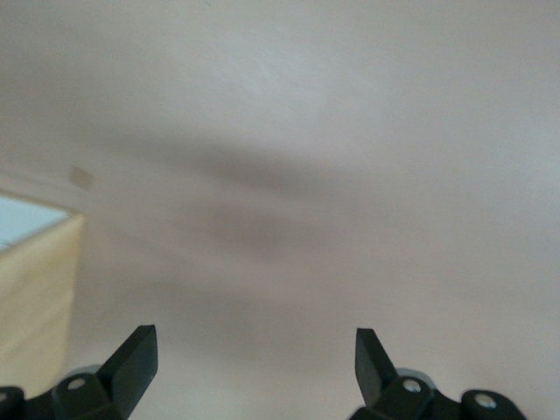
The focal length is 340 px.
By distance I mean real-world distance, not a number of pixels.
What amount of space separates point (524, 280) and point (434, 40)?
14.29 inches

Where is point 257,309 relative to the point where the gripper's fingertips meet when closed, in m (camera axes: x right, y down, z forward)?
(-0.024, 0.081, 0.322)

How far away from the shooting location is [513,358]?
0.53 m

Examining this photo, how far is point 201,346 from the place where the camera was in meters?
0.50

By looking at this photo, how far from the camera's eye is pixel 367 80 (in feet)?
1.34

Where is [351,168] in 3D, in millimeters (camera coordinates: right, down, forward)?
(89, -55, 436)

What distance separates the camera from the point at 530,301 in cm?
50.2

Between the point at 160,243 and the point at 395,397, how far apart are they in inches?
15.95

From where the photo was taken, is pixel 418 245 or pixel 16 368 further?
pixel 418 245

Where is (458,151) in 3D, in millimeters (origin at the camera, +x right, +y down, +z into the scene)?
(227, -77, 435)

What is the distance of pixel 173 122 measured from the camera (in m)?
0.41

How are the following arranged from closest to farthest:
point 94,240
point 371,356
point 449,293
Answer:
point 371,356
point 94,240
point 449,293

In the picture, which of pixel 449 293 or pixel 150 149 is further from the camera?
pixel 449 293

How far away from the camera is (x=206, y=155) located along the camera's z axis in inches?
16.68

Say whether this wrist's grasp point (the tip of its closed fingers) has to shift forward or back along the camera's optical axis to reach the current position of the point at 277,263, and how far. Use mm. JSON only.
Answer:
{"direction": "forward", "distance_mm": 304}

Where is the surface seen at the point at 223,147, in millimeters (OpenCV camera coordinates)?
(-73, -80, 422)

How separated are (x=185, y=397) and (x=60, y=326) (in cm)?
21.2

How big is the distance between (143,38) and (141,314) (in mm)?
362

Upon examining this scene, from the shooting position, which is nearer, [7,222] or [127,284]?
[7,222]

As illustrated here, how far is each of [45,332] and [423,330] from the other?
516 millimetres

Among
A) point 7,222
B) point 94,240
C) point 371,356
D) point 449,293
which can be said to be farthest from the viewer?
point 449,293

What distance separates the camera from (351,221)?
45.6 centimetres

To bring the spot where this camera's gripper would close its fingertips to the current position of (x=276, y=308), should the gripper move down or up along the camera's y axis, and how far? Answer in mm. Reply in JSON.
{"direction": "down", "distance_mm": 80}

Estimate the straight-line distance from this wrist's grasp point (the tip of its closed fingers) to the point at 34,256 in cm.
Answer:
30.5

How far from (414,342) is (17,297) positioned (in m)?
0.51

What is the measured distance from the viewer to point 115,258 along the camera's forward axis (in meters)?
0.46

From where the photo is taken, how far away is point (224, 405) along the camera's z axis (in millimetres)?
531
